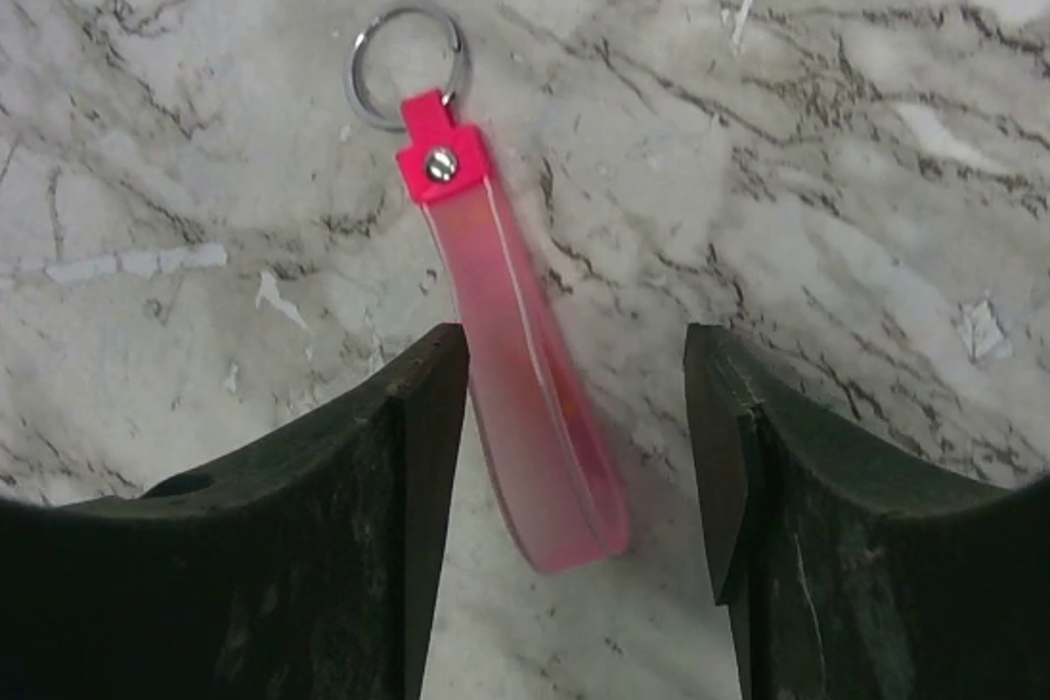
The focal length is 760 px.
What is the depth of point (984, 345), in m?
0.138
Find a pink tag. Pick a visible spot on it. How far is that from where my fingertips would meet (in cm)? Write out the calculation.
Where the fingertips would meet: pixel (575, 339), depth ≈ 14.9 cm
Pink tag: pixel (549, 461), depth ≈ 16.3 cm
Ahead = object depth − fingertip depth = 16.3 − 14.9 = 1.4 cm
Right of the fingertips ≈ -0.6 cm
Down from the fingertips ≈ 2.8 cm
Total distance = √(ahead² + right² + down²) = √(1.4² + (-0.6)² + 2.8²) = 3.2 cm
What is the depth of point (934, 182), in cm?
13.9
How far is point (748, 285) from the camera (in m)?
0.150
